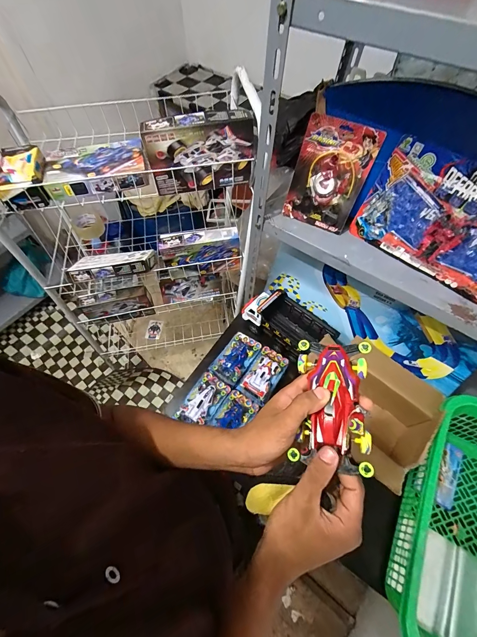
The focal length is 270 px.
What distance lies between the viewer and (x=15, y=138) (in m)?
0.783

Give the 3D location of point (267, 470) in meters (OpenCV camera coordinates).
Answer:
(0.034, 0.179, 0.321)

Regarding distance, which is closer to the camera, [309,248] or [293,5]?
[293,5]

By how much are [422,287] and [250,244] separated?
44.2 centimetres

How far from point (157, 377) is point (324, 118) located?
1.462m

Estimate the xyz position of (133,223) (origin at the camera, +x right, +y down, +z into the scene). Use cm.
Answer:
(-41.3, -37.3, 107.4)

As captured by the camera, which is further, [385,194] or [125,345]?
[125,345]

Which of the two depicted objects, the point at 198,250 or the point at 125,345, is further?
the point at 125,345

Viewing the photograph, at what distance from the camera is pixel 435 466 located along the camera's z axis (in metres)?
0.612

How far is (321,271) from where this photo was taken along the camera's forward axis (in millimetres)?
915

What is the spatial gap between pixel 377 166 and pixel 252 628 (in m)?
0.721

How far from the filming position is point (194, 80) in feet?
6.178

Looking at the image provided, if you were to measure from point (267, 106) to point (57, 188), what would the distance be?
50.7 cm

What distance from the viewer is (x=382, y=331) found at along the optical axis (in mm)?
906

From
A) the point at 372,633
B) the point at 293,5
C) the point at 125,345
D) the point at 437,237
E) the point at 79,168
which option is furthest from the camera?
the point at 125,345

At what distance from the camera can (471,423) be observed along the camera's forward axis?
2.416 ft

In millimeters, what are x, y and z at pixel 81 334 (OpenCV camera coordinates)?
(-1061, 107, 1842)

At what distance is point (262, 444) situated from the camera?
296 mm

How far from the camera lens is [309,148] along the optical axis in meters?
0.579

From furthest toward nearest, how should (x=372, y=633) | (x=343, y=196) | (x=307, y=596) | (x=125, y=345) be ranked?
(x=125, y=345), (x=307, y=596), (x=372, y=633), (x=343, y=196)

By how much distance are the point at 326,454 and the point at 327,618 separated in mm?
1468

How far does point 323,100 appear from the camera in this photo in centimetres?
52.4

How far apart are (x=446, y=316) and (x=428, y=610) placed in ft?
2.209
